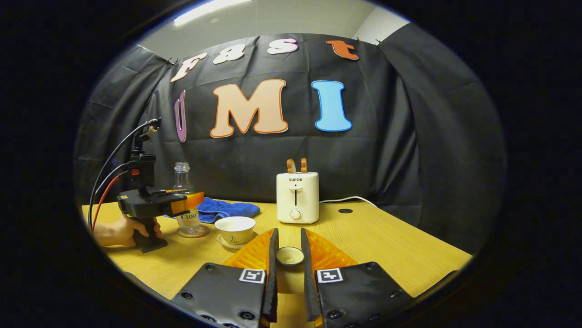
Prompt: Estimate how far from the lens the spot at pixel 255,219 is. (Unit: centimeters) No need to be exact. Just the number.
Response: 46

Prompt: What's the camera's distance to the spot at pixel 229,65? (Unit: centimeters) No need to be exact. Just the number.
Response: 61

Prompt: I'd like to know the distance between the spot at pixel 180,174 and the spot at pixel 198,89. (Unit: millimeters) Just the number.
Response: 715

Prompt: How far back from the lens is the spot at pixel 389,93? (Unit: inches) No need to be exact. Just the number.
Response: 21

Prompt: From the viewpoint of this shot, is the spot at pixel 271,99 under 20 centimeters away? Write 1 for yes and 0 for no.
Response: 0

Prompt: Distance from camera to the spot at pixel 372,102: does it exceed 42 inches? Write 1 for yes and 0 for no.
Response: 0

